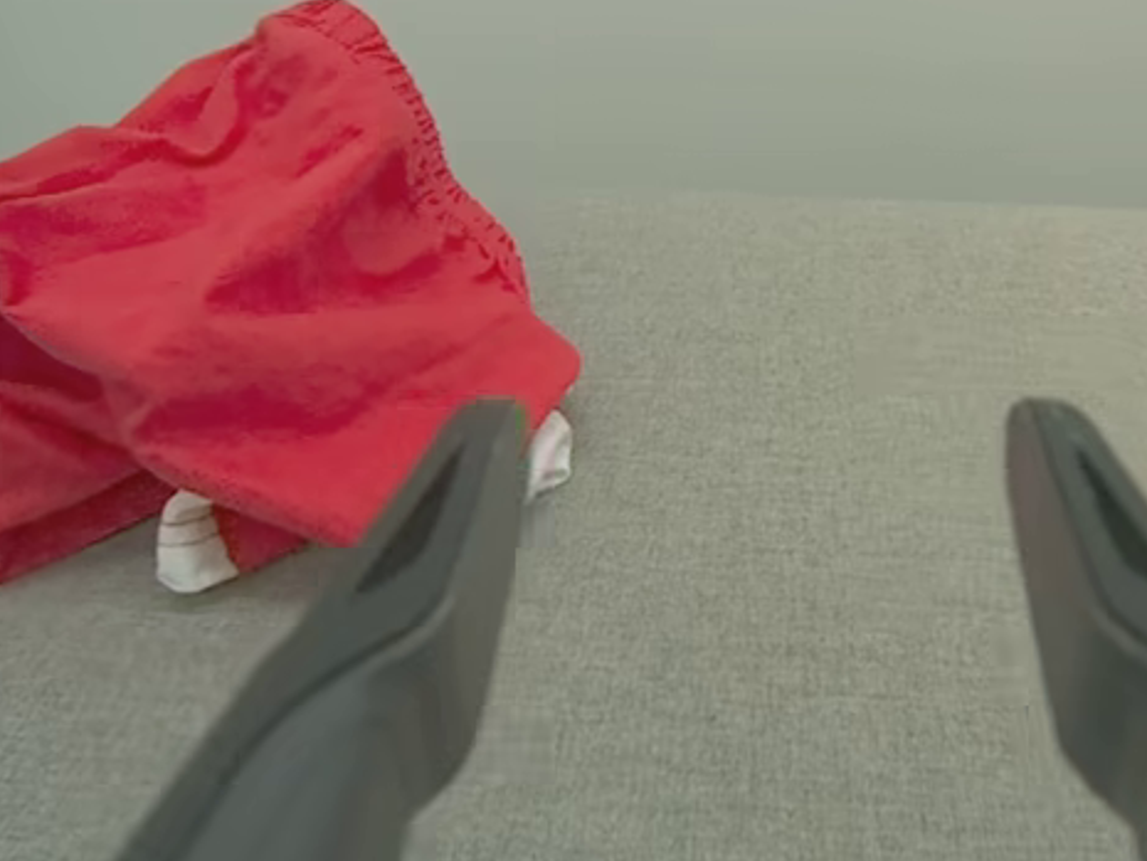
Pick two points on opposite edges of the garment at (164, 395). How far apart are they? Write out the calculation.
Physical size ≈ 11.2 cm
Endpoints: (38, 145), (250, 565)
Size in the image = √((250 - 38)² + (565 - 145)²) = 470 px
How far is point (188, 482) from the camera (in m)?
0.259
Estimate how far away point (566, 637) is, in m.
0.270
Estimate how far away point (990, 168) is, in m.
0.782
